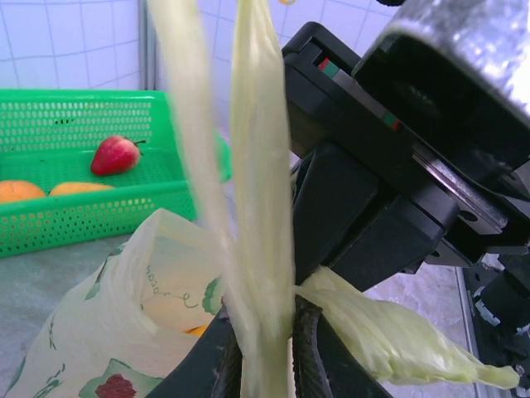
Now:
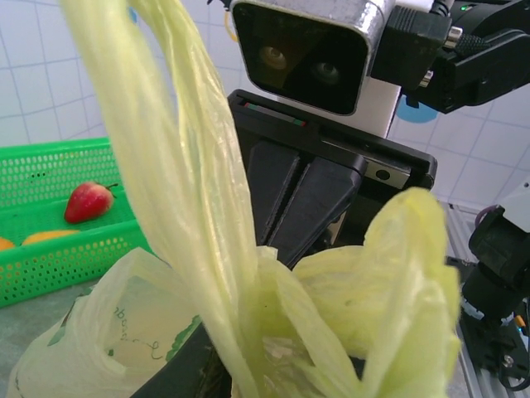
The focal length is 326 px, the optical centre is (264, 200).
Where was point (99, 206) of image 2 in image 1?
[126, 162]
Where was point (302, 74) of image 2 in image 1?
moved
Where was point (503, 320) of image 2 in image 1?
[518, 329]
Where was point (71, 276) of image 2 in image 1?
[97, 230]
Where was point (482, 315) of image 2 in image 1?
[498, 322]
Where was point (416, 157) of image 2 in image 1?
moved
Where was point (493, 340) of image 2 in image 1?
[505, 347]
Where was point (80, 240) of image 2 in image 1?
[110, 196]
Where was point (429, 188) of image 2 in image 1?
moved
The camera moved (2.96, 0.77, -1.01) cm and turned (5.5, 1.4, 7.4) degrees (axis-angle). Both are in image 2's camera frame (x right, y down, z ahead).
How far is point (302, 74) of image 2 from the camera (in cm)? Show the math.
In image 1: it moved, so can't triangulate
Depth ≈ 10.9 cm
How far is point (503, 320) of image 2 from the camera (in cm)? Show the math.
In image 1: (518, 329)
Lens distortion: small
With the camera's turn undone = (518, 329) rotated by (-5.5, -1.4, -7.4) degrees = (532, 329)
Parallax in x = 532 - 503 = 29 px
Pixels from centre = 532 - 264 = 268 px
Depth = (focal length * move right - pixels from centre * move ahead) / parallax = (326 * 2.96 - 268 * (-1.01)) / 29 = (964.96 - (-270.68)) / 29 = 1235.64 / 29 = 42.6 cm
